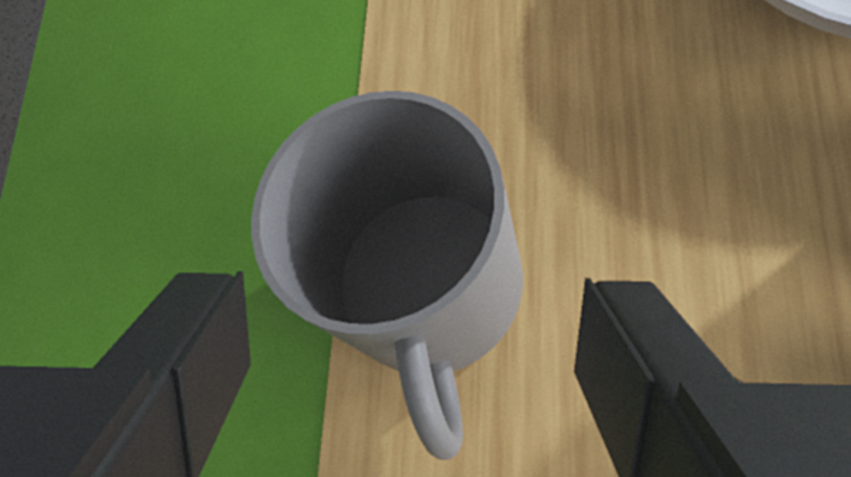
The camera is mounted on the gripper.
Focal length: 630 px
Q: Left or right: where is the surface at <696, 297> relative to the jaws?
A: right
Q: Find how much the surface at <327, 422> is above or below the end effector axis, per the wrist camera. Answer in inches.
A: 4.4 inches down
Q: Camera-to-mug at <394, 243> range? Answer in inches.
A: roughly 11.4 inches
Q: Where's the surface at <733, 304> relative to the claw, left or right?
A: right
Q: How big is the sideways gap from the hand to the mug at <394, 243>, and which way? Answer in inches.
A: 0.4 inches left
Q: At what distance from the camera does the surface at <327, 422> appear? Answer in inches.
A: roughly 10.8 inches
